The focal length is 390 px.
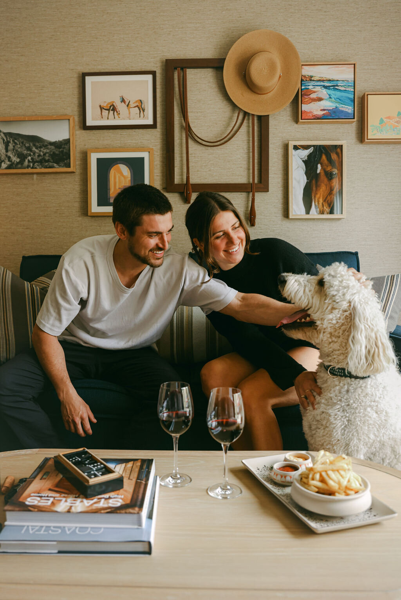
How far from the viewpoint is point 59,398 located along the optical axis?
1.61 m

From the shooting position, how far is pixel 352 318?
1165 mm

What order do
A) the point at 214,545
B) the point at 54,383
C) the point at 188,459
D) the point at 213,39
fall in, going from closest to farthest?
the point at 214,545, the point at 188,459, the point at 54,383, the point at 213,39

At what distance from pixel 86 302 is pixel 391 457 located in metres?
1.30

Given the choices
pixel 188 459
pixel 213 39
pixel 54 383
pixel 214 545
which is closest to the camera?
pixel 214 545

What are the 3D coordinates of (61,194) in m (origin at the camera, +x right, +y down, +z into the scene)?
(-0.92, -0.71, 2.62)

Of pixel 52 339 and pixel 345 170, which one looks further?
pixel 345 170

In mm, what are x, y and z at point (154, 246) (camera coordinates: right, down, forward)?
(-190, -225, 1642)

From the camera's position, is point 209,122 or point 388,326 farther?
point 209,122

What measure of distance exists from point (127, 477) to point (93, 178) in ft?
7.21

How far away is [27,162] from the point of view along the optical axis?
2607 mm

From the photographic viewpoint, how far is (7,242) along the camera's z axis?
2662mm

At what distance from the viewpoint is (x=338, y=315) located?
1.21 meters

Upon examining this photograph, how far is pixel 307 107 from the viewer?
248cm

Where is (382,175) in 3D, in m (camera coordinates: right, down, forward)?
(1.17, -0.80, 2.54)

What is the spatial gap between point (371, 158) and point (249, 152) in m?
0.79

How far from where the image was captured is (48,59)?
255cm

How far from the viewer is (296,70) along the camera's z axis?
7.94 ft

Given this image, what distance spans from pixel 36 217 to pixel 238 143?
1419 millimetres

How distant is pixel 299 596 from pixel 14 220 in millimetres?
2678

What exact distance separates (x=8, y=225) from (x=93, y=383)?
1524mm

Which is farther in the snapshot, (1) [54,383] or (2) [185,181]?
(2) [185,181]

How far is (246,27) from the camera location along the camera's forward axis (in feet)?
8.14
